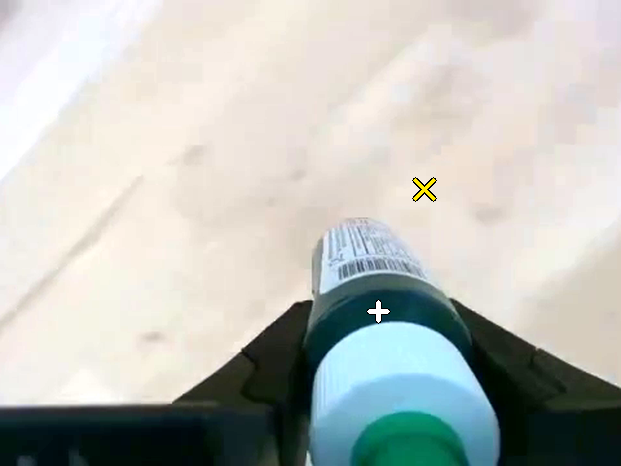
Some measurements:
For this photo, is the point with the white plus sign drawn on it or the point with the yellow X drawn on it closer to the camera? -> point with the white plus sign drawn on it
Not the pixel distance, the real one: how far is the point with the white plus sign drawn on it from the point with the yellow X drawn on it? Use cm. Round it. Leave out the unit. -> 14
